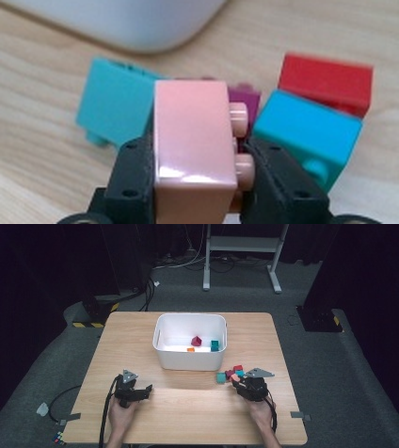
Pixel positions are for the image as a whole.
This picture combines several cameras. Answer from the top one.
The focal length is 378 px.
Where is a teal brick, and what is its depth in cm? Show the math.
Pixel: (115, 103)
Edge pixels: (105, 142), (126, 65)
Span in the image = √((126 - 105)² + (142 - 65)²) = 80 px
True span ≈ 3.1 cm
Depth = focal length × true span / span in the image = 378 × 3.1 / 80 = 14.6 cm
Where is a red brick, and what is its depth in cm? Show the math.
Pixel: (326, 80)
Edge pixels: (279, 77), (370, 92)
Span in the image = √((370 - 279)² + (92 - 77)²) = 92 px
True span ≈ 3.1 cm
Depth = focal length × true span / span in the image = 378 × 3.1 / 92 = 12.7 cm
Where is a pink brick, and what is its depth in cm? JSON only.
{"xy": [195, 151], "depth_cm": 9.0}
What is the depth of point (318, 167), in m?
0.120
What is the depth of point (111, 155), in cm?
16.3
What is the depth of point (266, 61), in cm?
18.4
